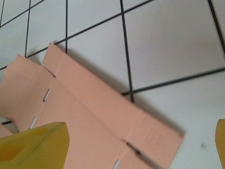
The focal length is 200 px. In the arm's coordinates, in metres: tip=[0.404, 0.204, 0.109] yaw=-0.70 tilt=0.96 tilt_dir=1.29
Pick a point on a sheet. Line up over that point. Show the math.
Sheet: pixel (96, 111)
Where the gripper would land: (198, 132)
Offset right in the image ≈ -0.113 m
Offset up in the image ≈ 0.025 m
Image right, in the arm's axes = (cos(yaw), sin(yaw)) = (cos(-0.70), sin(-0.70)) = (0.765, -0.644)
Image up, in the arm's axes = (-sin(yaw), cos(yaw)) = (0.644, 0.765)
Move = offset right × image right + offset up × image up = -0.113 × (0.765, -0.644) + 0.025 × (0.644, 0.765) = (-0.070, 0.092) m
Goal = tip + move = (0.404, 0.204) + (-0.070, 0.092) = (0.334, 0.296) m
Length of the move = √((-0.070)² + 0.092²) = 0.116 m
Lined up already (within 0.02 m)? 0.116 ≥ 0.02, so no
